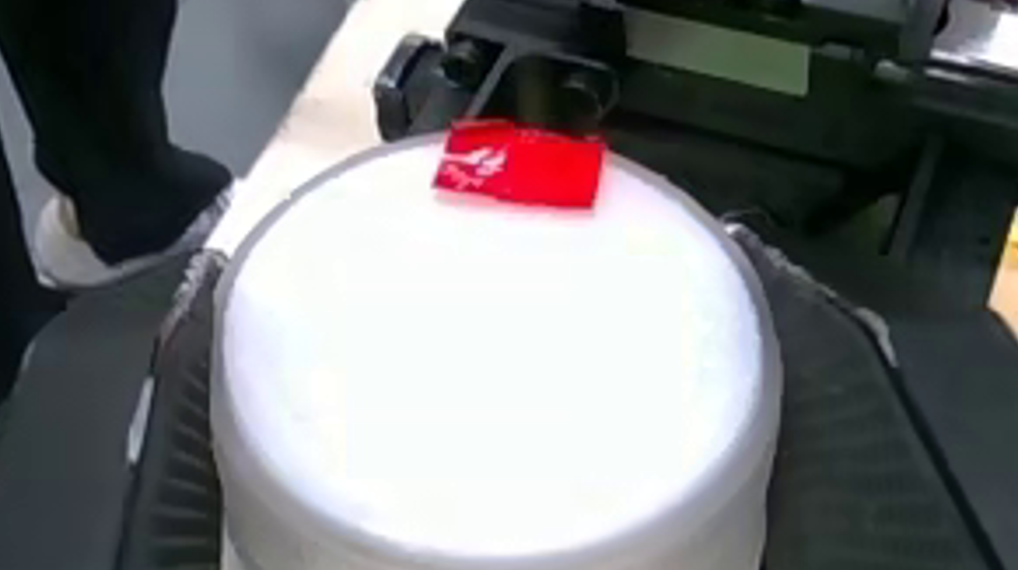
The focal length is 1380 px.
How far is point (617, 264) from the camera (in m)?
0.094
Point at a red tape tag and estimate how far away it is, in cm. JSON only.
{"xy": [498, 162], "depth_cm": 10.1}
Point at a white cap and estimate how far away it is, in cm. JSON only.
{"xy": [498, 417], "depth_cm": 8.4}
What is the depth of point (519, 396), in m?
0.086
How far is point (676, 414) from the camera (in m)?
0.084
